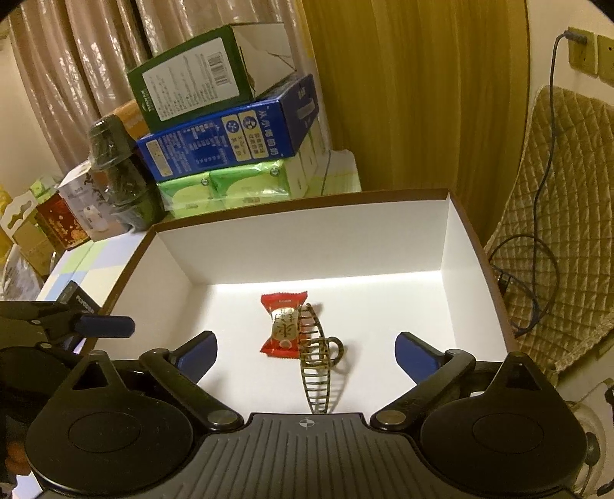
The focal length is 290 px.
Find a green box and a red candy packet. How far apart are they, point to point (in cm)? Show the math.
Green box: pixel (220, 70), depth ≈ 31.4 cm
Red candy packet: pixel (282, 305), depth ≈ 29.8 cm
Difference across the image ≈ 32.2 cm
Depth difference = 31.4 - 29.8 = 1.6 cm
Distance = sqrt(difference across the image^2 + depth difference^2) = sqrt(32.2^2 + 1.6^2) = 32.2 cm
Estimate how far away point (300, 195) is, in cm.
46.8
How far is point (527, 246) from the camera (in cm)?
50.2
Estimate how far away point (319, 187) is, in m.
0.51
